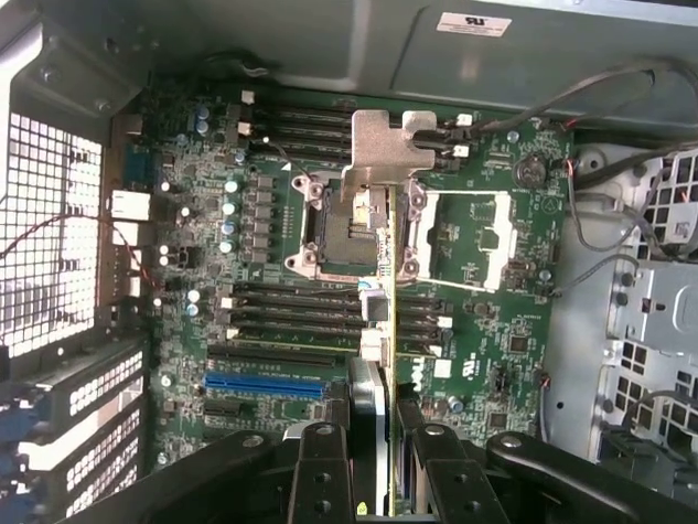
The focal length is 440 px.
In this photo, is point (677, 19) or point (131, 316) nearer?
point (677, 19)

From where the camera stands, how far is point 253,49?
0.252 meters

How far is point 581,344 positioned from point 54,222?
36.0 centimetres

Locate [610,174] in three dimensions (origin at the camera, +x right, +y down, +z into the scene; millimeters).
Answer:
(194, -65, 321)

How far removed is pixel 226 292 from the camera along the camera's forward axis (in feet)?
0.984

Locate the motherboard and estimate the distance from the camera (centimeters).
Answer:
(272, 252), 30.4 centimeters

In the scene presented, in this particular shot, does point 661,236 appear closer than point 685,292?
No

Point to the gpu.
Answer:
[389,152]

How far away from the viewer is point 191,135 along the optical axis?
298 millimetres

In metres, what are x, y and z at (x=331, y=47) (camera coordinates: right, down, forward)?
(-0.010, -0.118, 0.239)

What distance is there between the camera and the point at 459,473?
8.6cm

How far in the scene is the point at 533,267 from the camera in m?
0.301

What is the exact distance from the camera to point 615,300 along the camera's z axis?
332mm

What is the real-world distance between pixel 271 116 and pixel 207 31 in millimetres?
74

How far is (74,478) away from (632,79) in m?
0.358

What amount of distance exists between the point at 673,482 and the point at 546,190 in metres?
0.195

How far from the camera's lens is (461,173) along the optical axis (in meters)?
0.305

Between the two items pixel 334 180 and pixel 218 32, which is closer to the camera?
pixel 218 32

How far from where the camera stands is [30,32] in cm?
16.3
